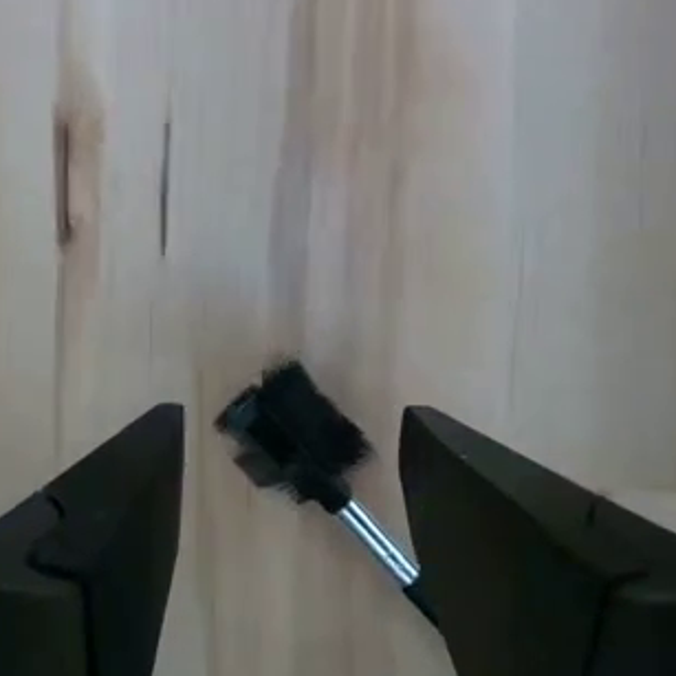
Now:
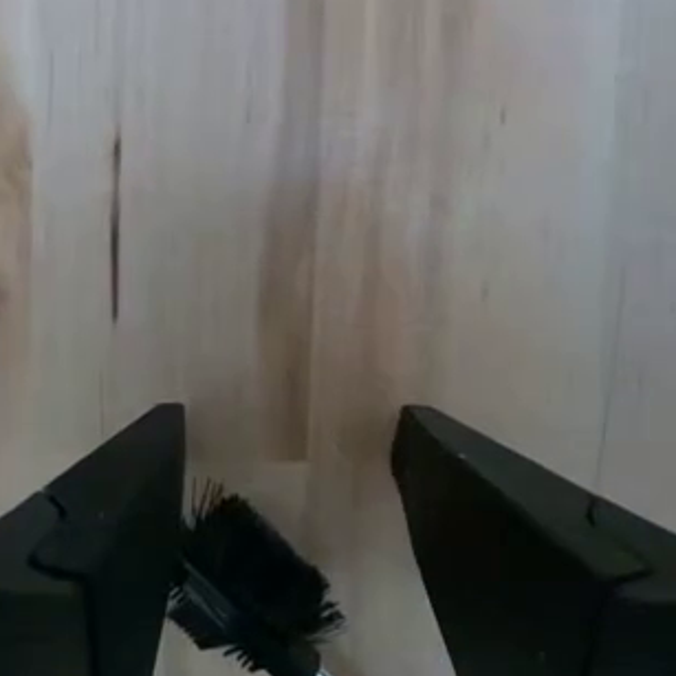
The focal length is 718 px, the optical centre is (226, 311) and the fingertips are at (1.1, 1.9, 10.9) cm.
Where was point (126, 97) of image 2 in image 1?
[175, 95]
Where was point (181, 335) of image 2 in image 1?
[211, 267]
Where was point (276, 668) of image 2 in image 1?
[322, 497]
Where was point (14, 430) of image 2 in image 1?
[83, 336]
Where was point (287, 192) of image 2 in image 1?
[290, 164]
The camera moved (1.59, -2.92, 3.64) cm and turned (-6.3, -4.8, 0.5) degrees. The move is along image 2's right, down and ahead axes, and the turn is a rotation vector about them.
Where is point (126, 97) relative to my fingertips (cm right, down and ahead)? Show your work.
Match in image 1: (175, 95)
Lens distortion: small
Corrected for the turn = (175, 95) rotated by (6.3, 4.8, -0.5) degrees = (232, 6)
Disparity in x = 232 - 126 = 106 px
Pixels from centre = 232 - 226 = 6 px
Depth = (focal length · move right - pixels from centre · move ahead) / disparity = (718 · 1.59 - 6 · 3.64) / 106 = (1141.62 - 21.84) / 106 = 1119.78 / 106 = 10.6 cm
Right of the camera = (x - centre x) · depth / focal length = (126 - 226) · 10.6 / 718 = -1.5 cm
Down from the camera = (y - centre y) · depth / focal length = (97 - 311) · 10.6 / 718 = -3.2 cm
From the fingertips = (right, down, depth) - fingertips = (-1.5, -3.2, 10.6) - (1.1, 1.9, 10.9) = (-2.6, -5.1, -0.3) cm
If I closed now, would that point be between the fingertips? no
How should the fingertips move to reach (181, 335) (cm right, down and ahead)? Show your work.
Match in image 1: (211, 267)
Lens distortion: small
Corrected for the turn = (211, 267) rotated by (6.3, 4.8, -0.5) degrees = (271, 187)
Disparity in y = 187 - 335 = -148 px
Pixels from centre = 187 - 311 = -124 px
Depth = (focal length · move down - pixels from centre · move ahead) / disparity = (718 · (-2.92) - (-124) · 3.64) / (-148) = (-2096.56 - (-451.36)) / (-148) = -1645.2 / (-148) = 11.1 cm
Right of the camera = (x - centre x) · depth / focal length = (181 - 226) · 11.1 / 718 = -0.7 cm
Down from the camera = (y - centre y) · depth / focal length = (335 - 311) · 11.1 / 718 = 0.4 cm
From the fingertips = (right, down, depth) - fingertips = (-0.7, 0.4, 11.1) - (1.1, 1.9, 10.9) = (-1.8, -1.5, 0.2) cm
If I closed now, would that point be between the fingertips? maybe
